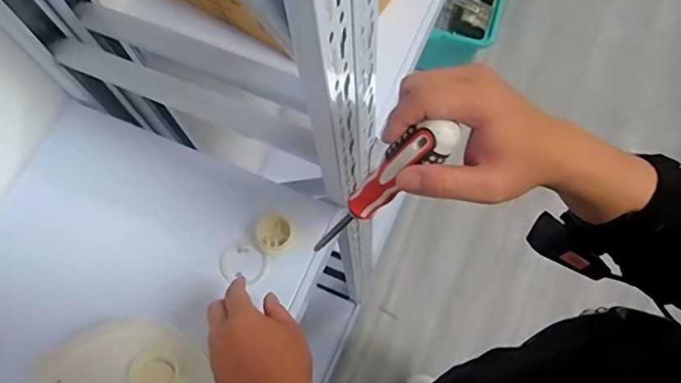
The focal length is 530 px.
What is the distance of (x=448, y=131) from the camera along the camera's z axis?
347mm

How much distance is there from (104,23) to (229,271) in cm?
34.8

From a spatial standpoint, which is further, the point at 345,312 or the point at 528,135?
the point at 345,312

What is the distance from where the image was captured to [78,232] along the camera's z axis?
0.710 meters

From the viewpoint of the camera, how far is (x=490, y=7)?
1.483 m

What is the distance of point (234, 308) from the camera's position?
50.5 centimetres

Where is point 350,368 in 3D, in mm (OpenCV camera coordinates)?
(27, 497, 1501)

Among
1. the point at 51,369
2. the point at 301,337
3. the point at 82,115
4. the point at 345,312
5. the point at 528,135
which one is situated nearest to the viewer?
the point at 528,135

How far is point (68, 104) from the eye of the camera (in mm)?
731

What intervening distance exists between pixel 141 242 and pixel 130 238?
17 millimetres

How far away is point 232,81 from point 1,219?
35.8cm

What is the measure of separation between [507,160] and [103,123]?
0.571 metres

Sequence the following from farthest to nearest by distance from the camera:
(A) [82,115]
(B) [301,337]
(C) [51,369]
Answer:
1. (A) [82,115]
2. (C) [51,369]
3. (B) [301,337]

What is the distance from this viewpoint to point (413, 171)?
35.6 centimetres

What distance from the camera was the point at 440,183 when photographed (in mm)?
353

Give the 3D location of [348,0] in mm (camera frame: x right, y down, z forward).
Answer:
(6, -133, 369)

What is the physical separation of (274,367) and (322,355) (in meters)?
1.049

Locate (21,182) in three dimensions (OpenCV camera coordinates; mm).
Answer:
(-419, -12, 705)

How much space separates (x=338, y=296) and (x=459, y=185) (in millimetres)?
1171

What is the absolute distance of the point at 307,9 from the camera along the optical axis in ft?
1.036

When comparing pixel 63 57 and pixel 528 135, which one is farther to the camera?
pixel 63 57

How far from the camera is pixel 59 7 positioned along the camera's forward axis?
622 millimetres

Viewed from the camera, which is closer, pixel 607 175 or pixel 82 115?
pixel 607 175
